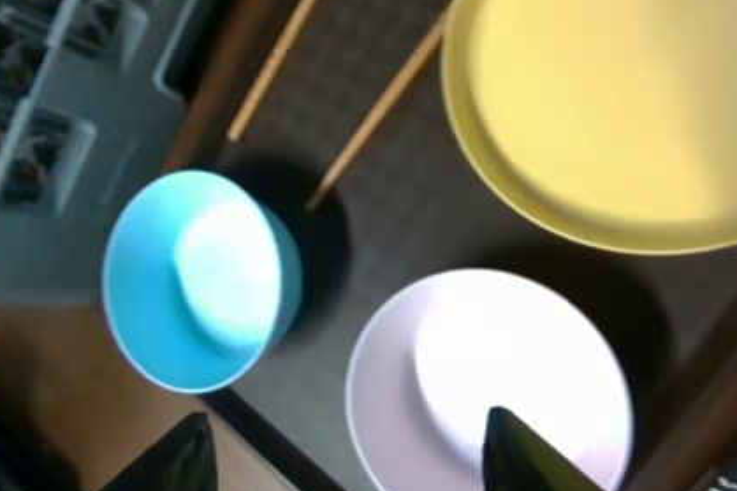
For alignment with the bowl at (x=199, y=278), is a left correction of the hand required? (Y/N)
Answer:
Y
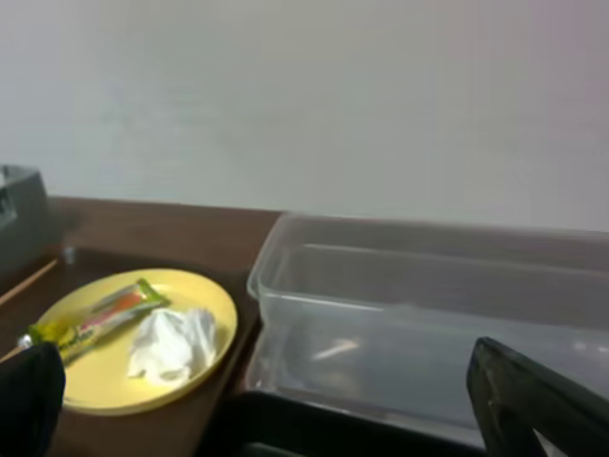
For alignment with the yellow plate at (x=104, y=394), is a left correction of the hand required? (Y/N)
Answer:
Y
